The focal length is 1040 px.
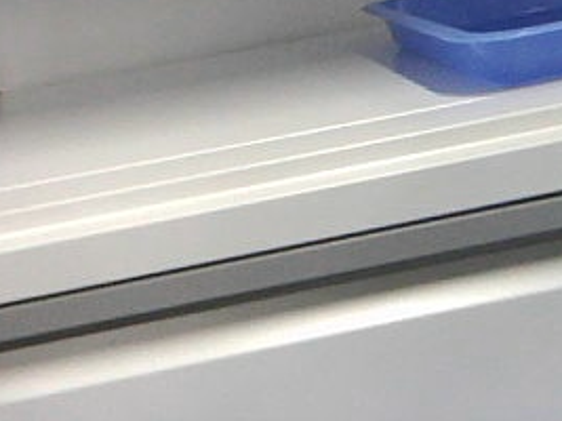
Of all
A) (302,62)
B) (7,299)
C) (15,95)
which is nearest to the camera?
(7,299)

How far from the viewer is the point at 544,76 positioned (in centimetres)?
57.7

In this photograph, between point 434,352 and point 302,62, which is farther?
point 302,62

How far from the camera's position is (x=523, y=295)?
1.665 feet

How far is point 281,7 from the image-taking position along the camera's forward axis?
903mm

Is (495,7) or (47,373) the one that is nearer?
(47,373)

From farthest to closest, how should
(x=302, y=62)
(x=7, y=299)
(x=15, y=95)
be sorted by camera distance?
(x=15, y=95)
(x=302, y=62)
(x=7, y=299)

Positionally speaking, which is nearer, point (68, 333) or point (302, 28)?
point (68, 333)

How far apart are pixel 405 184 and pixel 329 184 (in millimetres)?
35

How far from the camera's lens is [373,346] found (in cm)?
50.1

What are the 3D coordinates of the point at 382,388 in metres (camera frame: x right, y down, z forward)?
(0.049, 0.087, 0.507)

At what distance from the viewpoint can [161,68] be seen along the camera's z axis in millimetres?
881

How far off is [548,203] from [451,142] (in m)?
0.054

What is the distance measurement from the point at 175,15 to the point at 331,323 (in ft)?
1.521

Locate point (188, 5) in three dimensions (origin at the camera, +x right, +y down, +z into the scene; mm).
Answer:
(-79, -175, 890)

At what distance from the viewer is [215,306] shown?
49.5 cm

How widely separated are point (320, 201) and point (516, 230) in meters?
0.097

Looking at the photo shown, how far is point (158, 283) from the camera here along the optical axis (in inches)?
18.95

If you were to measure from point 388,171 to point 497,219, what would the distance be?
2.28 inches

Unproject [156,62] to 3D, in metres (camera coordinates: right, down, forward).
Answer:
(-0.107, -0.128, 0.898)

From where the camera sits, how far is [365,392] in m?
0.506

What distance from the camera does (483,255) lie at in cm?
51.0

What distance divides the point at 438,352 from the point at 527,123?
0.120m
